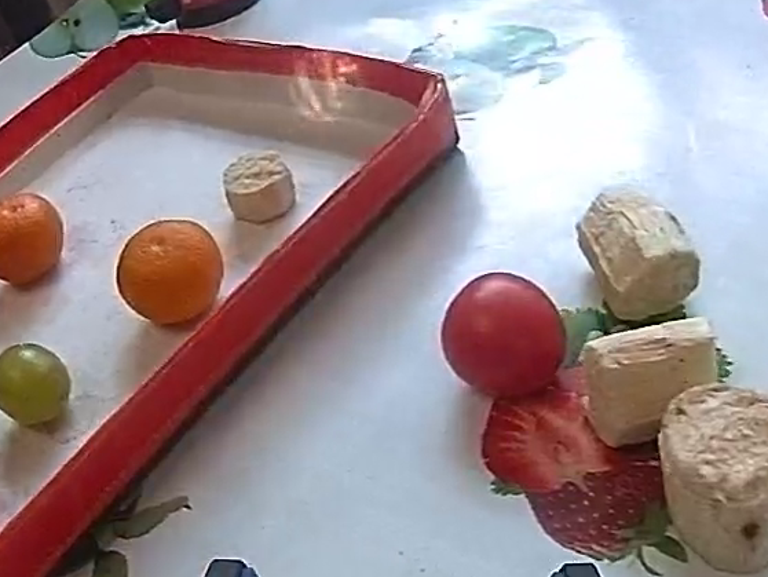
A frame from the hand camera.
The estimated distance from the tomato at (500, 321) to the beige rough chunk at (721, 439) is 6.5 cm.
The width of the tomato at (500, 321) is 3.3 cm.
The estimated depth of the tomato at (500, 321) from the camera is 21.3 cm.
